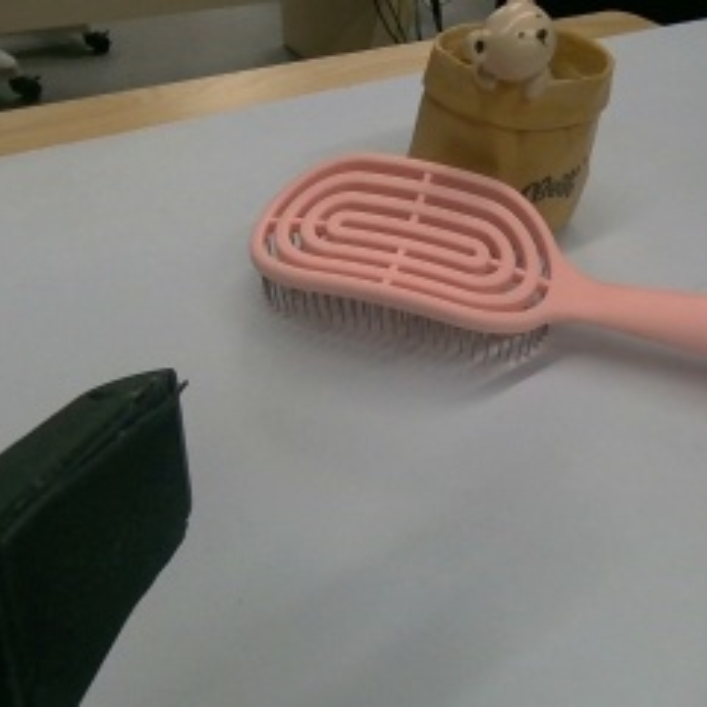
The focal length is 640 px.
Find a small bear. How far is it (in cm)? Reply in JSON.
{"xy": [514, 39], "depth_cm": 21.7}
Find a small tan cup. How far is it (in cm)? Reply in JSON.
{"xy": [499, 134], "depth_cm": 24.6}
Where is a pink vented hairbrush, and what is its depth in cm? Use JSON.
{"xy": [399, 243], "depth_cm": 23.1}
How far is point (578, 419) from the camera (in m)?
0.224
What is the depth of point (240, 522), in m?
0.183
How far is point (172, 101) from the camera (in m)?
0.408
